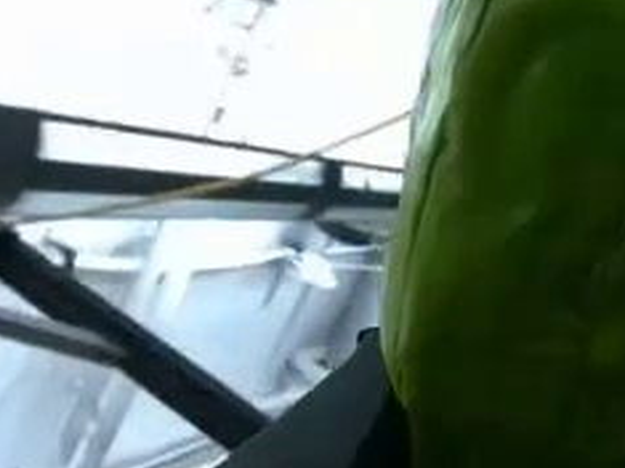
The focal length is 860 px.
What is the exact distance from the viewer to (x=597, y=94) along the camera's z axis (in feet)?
0.25

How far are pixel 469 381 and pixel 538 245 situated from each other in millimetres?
16

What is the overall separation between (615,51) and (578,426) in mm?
38

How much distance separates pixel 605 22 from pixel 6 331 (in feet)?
2.55

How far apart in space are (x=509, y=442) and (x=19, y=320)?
0.76 metres

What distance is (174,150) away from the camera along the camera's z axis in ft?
6.63

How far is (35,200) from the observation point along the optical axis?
173.2 centimetres

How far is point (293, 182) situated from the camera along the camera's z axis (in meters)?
2.52

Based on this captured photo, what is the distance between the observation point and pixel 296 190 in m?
2.56

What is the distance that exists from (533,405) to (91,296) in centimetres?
78.3

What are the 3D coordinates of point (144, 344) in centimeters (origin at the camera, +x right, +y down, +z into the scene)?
(-14.3, 9.7, 80.0)

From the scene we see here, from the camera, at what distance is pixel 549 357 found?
0.273ft

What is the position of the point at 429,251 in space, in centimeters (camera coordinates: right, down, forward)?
(1.2, 0.2, 8.5)

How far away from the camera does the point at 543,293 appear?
0.08m

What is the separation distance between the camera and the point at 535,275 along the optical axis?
0.266 ft

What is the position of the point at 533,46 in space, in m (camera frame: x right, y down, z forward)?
(0.021, -0.017, 0.078)

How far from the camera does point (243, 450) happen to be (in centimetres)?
7.4

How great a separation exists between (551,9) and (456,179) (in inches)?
0.72
